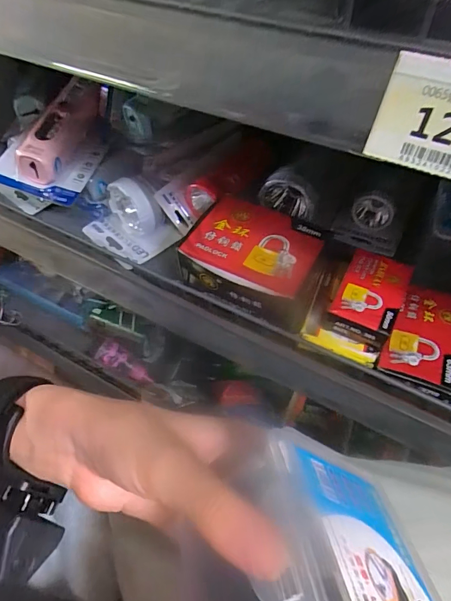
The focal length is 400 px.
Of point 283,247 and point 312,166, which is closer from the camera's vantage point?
point 283,247

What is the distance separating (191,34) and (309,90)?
0.066m

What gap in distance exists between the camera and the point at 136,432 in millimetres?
170

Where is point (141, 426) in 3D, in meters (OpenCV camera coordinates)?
(-0.036, 0.054, 0.173)

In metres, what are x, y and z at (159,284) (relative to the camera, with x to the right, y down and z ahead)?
(-0.065, -0.016, 0.395)

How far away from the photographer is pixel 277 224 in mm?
366

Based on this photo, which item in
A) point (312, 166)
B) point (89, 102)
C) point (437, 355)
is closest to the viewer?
point (437, 355)

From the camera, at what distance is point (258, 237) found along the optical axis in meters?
0.358

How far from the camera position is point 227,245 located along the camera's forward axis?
1.164 ft

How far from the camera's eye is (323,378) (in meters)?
0.371

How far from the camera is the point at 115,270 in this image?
43.0 cm

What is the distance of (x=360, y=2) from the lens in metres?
0.155

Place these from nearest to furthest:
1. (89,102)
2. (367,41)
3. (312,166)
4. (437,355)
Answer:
(367,41), (437,355), (312,166), (89,102)

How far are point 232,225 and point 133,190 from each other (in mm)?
118

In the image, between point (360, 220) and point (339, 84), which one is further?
point (360, 220)

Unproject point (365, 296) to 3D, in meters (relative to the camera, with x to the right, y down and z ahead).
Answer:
(0.116, -0.003, 0.334)

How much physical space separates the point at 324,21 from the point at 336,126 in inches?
1.58

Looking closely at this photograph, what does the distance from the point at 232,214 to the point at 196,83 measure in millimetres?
189

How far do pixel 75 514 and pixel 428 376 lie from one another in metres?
0.273

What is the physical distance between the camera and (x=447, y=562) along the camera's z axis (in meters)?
0.222

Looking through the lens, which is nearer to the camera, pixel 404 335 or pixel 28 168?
pixel 404 335

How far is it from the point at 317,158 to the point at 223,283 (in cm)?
17.6

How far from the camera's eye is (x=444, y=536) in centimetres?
22.9
